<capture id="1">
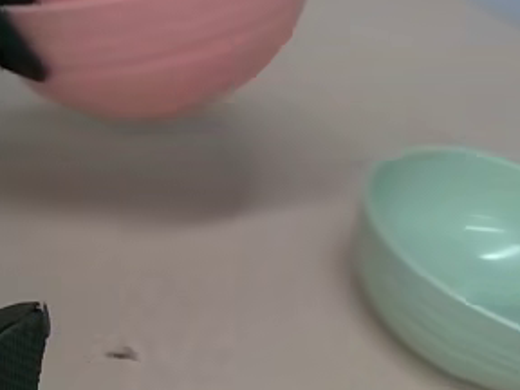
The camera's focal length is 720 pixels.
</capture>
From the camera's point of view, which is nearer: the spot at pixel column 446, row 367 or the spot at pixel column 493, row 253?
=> The spot at pixel column 446, row 367.
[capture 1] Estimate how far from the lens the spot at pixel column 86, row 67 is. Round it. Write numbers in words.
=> Twenty-seven centimetres.
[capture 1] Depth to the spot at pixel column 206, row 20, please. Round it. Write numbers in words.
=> Twenty-seven centimetres.
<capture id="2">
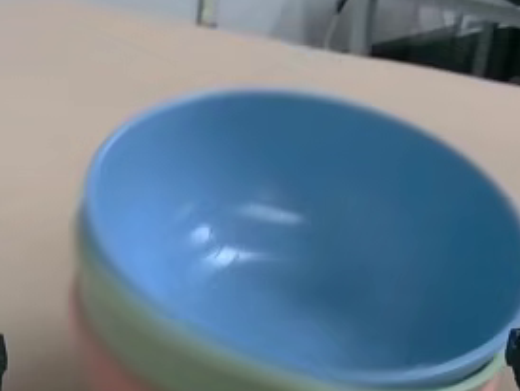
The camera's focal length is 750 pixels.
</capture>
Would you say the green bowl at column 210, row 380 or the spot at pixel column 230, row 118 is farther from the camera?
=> The spot at pixel column 230, row 118.
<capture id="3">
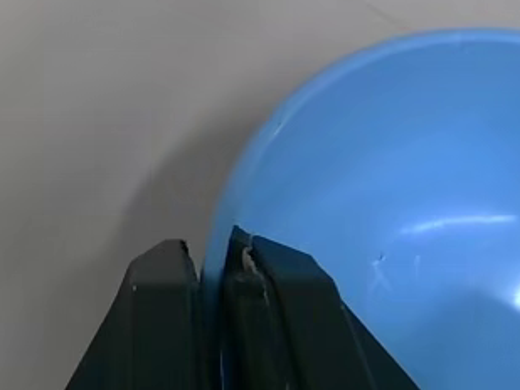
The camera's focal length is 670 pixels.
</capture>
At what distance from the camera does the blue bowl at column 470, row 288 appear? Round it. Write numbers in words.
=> Fifteen centimetres.
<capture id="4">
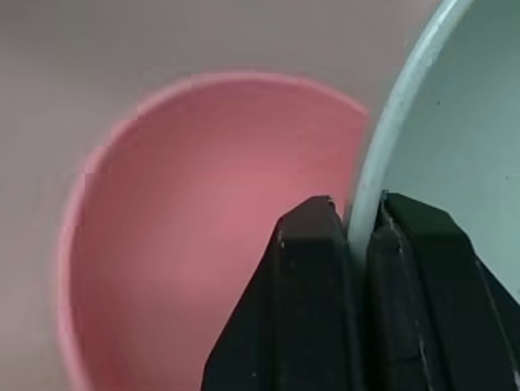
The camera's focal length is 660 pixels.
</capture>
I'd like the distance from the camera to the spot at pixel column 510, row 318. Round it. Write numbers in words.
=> Seven centimetres.
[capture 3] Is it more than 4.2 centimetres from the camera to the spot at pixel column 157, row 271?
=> Yes.
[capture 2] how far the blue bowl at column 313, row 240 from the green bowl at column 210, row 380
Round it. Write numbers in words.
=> Eleven centimetres.
